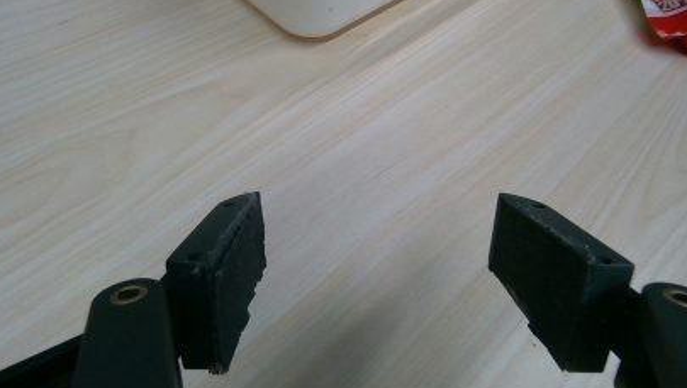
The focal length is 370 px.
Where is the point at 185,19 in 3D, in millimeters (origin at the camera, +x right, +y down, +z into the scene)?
(-90, -100, 210)

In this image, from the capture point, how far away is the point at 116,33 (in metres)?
0.200

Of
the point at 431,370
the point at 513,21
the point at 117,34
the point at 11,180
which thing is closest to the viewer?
the point at 431,370

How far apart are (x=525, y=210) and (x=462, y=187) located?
0.080 meters

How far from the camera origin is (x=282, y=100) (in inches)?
7.27

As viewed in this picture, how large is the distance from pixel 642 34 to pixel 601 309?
250mm

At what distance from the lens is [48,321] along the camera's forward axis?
12.8 cm

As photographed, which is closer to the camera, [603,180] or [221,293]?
[221,293]

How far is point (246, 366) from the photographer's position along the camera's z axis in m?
0.126

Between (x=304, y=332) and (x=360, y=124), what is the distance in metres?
0.099

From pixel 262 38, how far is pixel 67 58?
10.0 cm

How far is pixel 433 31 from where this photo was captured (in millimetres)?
220

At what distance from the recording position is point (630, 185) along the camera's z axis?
174 millimetres

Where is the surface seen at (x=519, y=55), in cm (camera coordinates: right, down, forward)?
(10.4, -8.2, 21.5)

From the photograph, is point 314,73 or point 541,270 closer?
point 541,270

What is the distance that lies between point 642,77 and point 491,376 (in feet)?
0.656

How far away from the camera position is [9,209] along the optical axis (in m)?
0.147

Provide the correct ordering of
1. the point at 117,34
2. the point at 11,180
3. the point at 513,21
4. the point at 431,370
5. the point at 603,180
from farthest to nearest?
the point at 513,21, the point at 117,34, the point at 603,180, the point at 11,180, the point at 431,370

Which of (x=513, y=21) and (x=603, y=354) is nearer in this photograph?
(x=603, y=354)

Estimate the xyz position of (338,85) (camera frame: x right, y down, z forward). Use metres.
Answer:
(-0.003, -0.057, 0.193)

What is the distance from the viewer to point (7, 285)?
13.3 cm

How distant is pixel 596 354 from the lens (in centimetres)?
7.1
